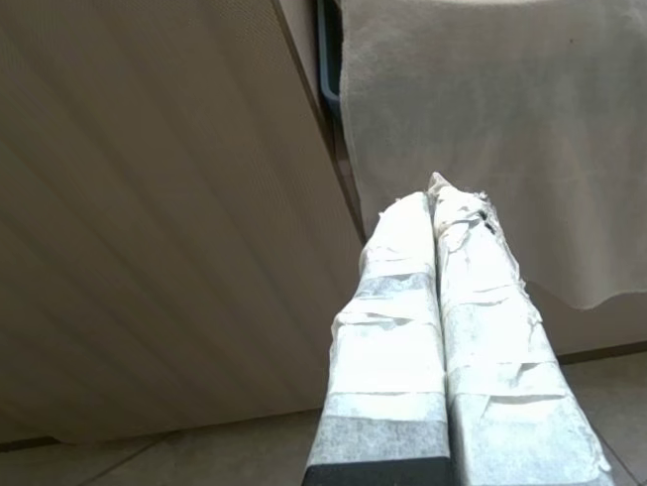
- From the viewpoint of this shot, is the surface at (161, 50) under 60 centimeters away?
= Yes
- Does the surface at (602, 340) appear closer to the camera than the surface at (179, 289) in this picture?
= No
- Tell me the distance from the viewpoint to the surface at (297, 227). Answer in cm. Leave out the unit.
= 43.3
